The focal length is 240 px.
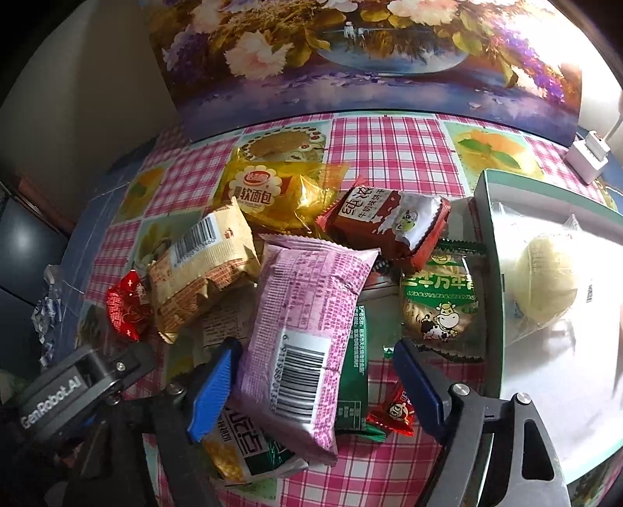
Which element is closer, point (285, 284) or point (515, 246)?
point (285, 284)

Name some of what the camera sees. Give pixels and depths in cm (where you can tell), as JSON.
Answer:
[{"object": "pink packet", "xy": [307, 323], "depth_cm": 9.2}, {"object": "dark green packet", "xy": [354, 370], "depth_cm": 11.3}, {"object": "white plug", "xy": [587, 152]}, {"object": "white tray", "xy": [487, 233], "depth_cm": 12.7}, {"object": "wrapped pale bun", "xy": [544, 284]}, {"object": "flower painting", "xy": [370, 58]}]

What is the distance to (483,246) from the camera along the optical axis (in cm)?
12.9

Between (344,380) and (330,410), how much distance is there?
0.089ft

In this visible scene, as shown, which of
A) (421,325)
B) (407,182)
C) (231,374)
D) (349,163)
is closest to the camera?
(231,374)

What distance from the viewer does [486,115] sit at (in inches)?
7.21

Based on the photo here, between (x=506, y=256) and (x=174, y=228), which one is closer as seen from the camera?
(x=506, y=256)

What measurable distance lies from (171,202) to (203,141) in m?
0.122

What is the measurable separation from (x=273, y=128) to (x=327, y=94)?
0.260 ft

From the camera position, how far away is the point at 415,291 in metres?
0.126

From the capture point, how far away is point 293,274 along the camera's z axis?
99 millimetres

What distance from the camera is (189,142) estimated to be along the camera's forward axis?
0.309m

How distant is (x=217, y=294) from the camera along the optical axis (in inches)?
5.30

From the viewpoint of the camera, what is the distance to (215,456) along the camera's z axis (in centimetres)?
10.5

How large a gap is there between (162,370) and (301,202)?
0.181 m

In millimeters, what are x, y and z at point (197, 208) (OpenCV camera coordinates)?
(-126, -70, 226)

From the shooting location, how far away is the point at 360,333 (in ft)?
0.392

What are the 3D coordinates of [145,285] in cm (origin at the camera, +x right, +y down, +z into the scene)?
(-16.3, 1.0, 18.6)
